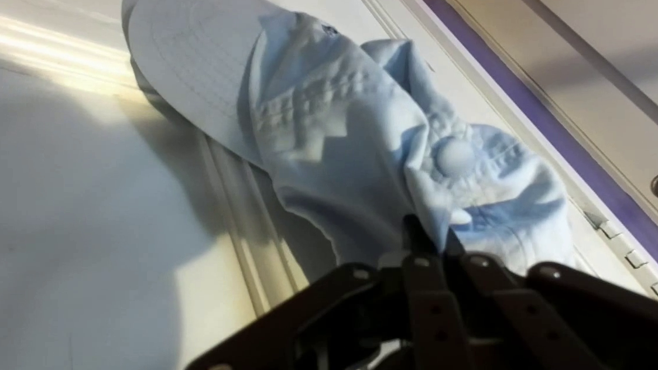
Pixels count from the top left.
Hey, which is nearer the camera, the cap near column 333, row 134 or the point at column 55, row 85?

The cap near column 333, row 134

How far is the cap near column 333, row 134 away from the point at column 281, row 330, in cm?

9.3 cm

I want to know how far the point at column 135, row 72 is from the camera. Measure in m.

0.219 m

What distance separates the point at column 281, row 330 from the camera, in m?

0.097 m

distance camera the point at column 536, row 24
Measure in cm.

110.5 cm

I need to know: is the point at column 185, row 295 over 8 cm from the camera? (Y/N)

Y

